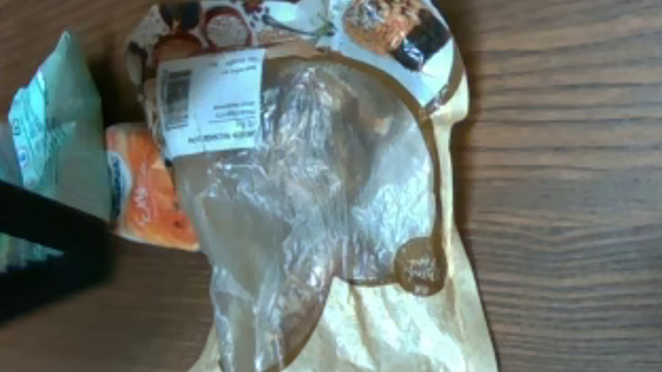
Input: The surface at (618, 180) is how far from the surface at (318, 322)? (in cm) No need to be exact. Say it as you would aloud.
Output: Twelve centimetres.
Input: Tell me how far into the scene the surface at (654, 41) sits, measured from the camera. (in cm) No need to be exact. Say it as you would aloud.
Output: Twenty-three centimetres.
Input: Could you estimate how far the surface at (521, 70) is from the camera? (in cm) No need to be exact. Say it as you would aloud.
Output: Twenty-five centimetres.
